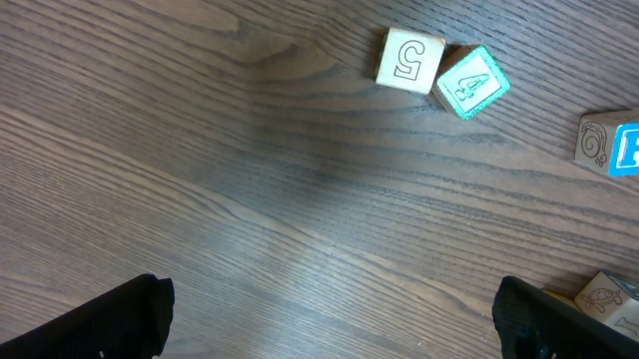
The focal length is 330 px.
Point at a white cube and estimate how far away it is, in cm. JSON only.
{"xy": [413, 49], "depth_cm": 17.2}
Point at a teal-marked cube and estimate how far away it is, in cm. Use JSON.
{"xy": [471, 84], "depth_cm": 17.4}
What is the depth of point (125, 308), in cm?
7.6
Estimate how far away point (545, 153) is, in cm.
21.3
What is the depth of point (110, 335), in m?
0.071
